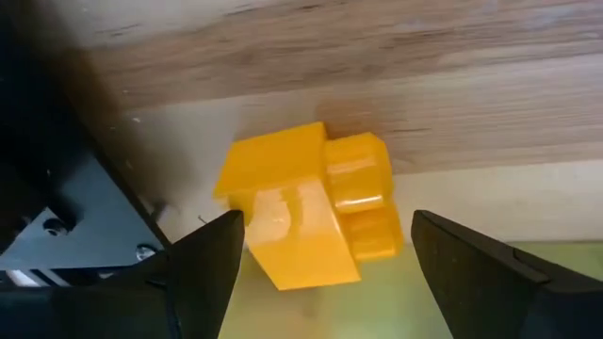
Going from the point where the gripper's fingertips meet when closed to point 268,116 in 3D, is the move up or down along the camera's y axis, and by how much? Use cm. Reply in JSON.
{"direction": "up", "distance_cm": 4.2}

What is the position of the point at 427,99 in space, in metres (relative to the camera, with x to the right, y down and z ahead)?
(0.048, -0.028, 0.117)

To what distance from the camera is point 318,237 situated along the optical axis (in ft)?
0.38

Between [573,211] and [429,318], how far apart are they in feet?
0.31

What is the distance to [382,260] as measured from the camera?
6.15 inches

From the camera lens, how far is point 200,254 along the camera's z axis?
72 mm

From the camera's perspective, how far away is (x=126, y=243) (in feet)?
0.48

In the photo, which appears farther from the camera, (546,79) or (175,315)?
(546,79)

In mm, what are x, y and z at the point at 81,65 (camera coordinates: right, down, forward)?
(-84, -41, 114)

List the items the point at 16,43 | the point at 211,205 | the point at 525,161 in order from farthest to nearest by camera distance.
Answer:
the point at 211,205
the point at 525,161
the point at 16,43

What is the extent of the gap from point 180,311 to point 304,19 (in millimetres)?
92

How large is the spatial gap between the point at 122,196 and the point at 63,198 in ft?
0.08

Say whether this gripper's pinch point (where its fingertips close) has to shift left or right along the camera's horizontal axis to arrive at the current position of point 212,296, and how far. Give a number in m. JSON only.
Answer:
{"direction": "left", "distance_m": 0.033}

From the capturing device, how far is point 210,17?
0.333 ft

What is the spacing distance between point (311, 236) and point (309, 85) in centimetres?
5.8

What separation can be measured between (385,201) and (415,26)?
0.06 meters

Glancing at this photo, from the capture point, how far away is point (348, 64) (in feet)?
0.36

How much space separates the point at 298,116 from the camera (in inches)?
4.90

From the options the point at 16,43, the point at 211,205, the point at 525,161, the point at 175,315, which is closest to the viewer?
the point at 175,315

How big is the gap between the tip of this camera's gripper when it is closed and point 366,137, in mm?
34

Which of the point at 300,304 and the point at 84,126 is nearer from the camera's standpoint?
the point at 84,126

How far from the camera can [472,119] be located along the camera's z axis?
4.79 inches

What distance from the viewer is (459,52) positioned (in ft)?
0.34

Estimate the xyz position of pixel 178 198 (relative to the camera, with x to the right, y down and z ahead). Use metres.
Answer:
(-0.065, 0.013, 0.159)

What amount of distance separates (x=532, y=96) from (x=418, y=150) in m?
0.04

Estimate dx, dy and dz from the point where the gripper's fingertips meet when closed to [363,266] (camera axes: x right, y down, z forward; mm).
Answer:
(21, 30, 47)
